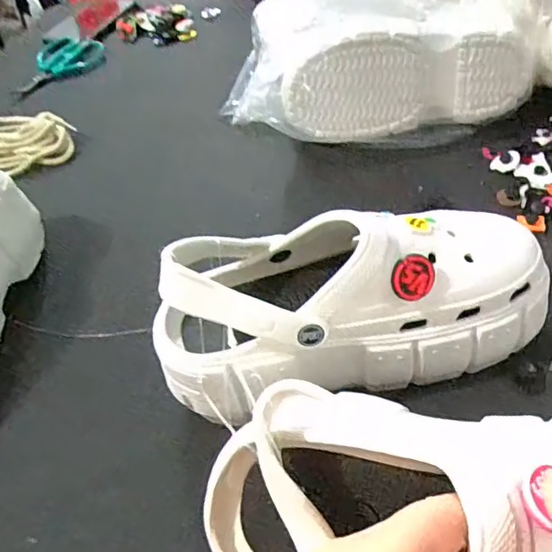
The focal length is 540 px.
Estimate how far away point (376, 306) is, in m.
0.301
